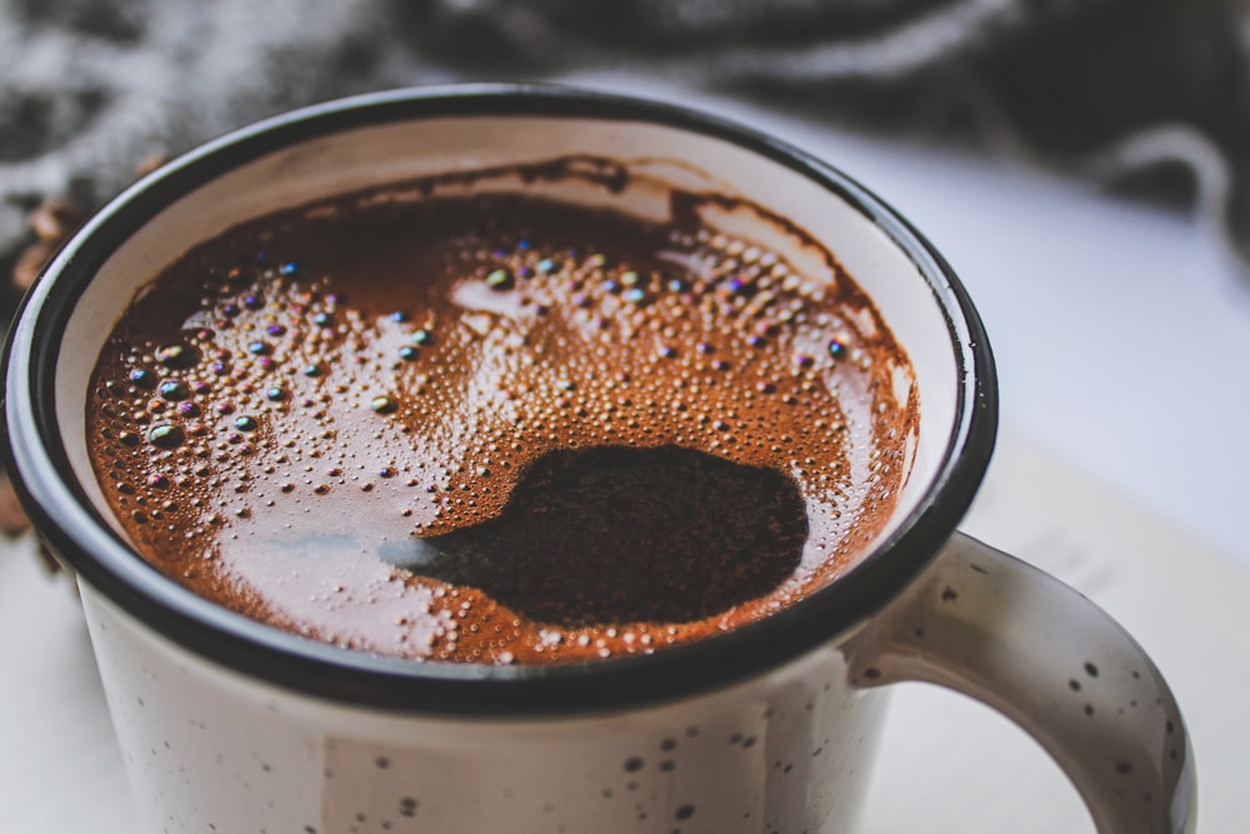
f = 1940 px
How long is the hot chocolate at pixel (500, 427) physically (millimetres)? Leave out the unit.
71

what is distance of the hot chocolate at pixel (500, 427) to the camera
(in millimetres) Leave out the unit.
168

